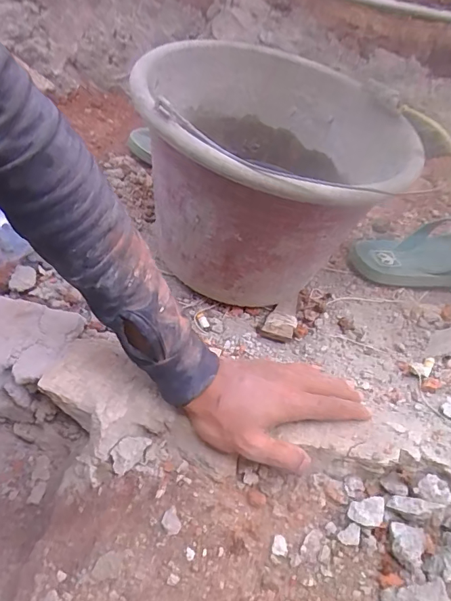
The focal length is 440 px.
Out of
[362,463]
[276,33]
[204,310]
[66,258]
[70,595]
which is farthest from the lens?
[276,33]

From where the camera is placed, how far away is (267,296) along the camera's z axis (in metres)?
0.478

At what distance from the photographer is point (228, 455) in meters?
0.364

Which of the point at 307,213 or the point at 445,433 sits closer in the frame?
the point at 307,213

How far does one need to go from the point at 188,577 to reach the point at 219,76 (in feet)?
1.635

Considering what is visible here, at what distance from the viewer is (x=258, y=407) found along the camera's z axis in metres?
0.343

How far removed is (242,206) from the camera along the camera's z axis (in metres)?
0.360

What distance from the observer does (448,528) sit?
35.4 centimetres

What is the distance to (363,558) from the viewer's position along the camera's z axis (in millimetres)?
340

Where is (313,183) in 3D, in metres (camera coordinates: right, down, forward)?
(0.064, -0.085, 0.317)

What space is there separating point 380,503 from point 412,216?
0.494 m

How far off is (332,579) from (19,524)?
281mm

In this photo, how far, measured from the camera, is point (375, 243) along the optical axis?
0.606m

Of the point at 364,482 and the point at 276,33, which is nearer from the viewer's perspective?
the point at 364,482

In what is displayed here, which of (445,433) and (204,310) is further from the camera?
(204,310)

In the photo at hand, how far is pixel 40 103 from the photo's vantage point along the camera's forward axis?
259 mm

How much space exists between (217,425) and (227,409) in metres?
0.014

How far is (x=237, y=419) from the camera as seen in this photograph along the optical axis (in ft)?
1.111

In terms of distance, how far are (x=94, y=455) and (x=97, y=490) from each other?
0.091 feet

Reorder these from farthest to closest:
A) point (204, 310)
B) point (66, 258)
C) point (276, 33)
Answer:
point (276, 33)
point (204, 310)
point (66, 258)

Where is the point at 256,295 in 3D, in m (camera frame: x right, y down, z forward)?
(0.034, -0.005, 0.473)

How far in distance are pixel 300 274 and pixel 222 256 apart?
8.6 cm

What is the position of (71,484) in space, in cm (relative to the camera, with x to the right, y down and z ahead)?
(-13.1, 15.6, 37.2)
